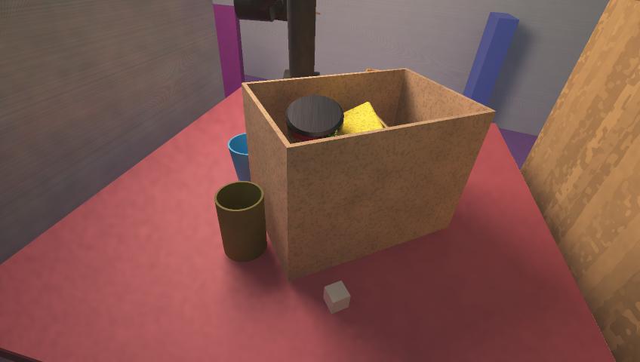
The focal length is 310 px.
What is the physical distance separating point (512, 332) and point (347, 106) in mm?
412

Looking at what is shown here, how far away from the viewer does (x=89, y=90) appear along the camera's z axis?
600mm

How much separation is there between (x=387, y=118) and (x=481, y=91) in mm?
2376

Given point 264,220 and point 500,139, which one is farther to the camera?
point 500,139

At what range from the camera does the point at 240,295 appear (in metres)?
0.421

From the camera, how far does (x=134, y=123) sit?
72.5cm

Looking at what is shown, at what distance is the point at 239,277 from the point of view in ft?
1.455

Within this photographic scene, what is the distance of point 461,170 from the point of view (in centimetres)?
46.7

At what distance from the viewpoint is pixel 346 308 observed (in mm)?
414

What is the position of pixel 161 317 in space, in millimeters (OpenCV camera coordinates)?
(-200, 172, 391)

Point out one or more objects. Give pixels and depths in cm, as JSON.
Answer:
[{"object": "block", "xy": [336, 296], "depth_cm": 39.9}, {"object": "mug", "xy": [242, 222], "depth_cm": 42.0}, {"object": "can", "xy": [314, 118], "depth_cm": 43.8}]

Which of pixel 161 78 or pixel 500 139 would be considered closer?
pixel 161 78

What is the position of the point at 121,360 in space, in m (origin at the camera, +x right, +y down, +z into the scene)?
(-0.223, 0.201, 0.348)

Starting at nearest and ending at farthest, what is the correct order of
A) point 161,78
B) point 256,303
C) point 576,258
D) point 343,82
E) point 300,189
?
1. point 300,189
2. point 256,303
3. point 343,82
4. point 576,258
5. point 161,78

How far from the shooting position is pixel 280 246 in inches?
17.39

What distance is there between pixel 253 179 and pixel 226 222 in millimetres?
124

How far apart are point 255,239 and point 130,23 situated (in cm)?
56.8

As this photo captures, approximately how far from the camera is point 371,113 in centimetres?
47.1
